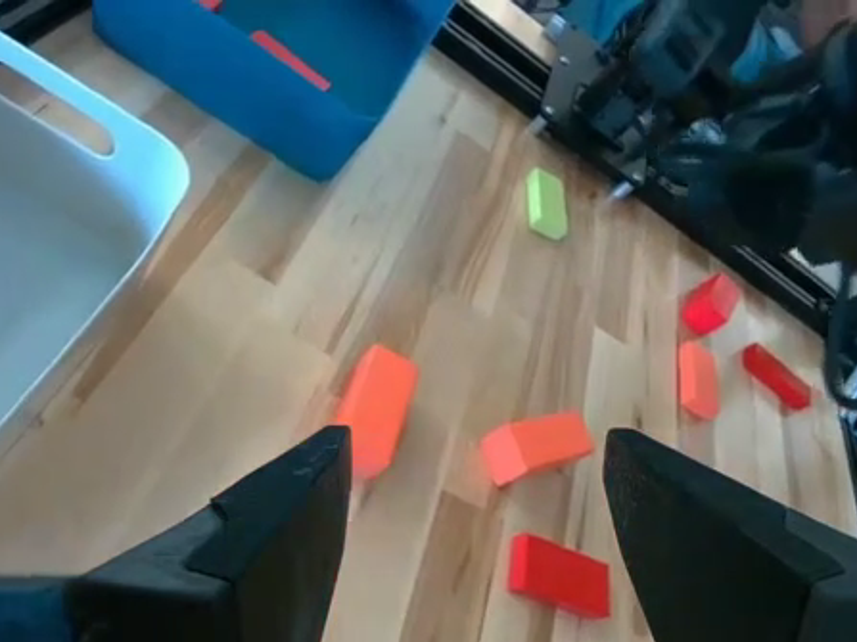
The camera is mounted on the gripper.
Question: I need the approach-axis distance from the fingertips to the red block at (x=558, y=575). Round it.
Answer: Approx. 0.18 m.

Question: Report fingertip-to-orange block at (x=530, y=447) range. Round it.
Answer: Approx. 0.25 m.

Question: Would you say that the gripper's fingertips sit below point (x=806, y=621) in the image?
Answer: No.

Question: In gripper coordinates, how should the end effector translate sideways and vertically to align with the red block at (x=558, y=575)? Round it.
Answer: Right: 0.06 m; down: 0.18 m.

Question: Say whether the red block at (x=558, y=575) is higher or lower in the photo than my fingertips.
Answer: Lower.

